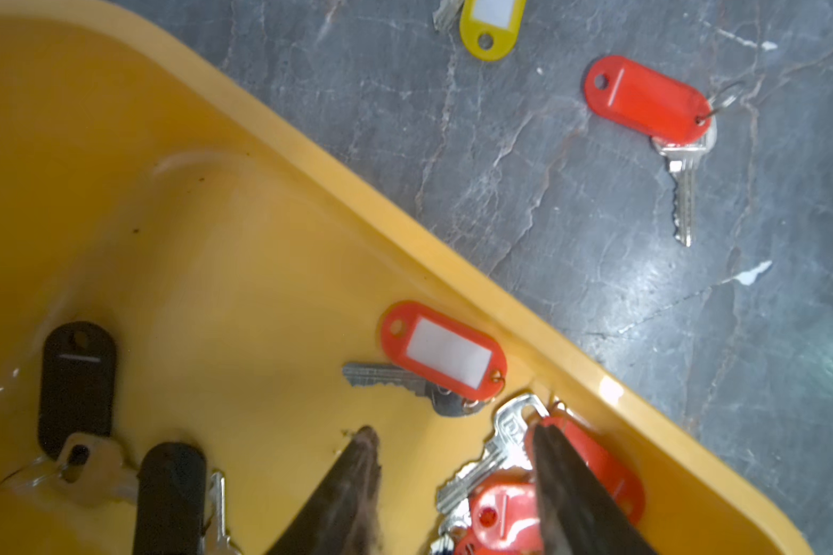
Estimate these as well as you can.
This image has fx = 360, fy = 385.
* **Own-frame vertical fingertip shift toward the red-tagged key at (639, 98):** up
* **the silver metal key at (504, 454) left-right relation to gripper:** right
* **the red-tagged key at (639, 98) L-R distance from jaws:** 0.07 metres to the right
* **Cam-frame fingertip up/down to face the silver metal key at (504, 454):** down
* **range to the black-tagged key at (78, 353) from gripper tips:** 0.14 metres
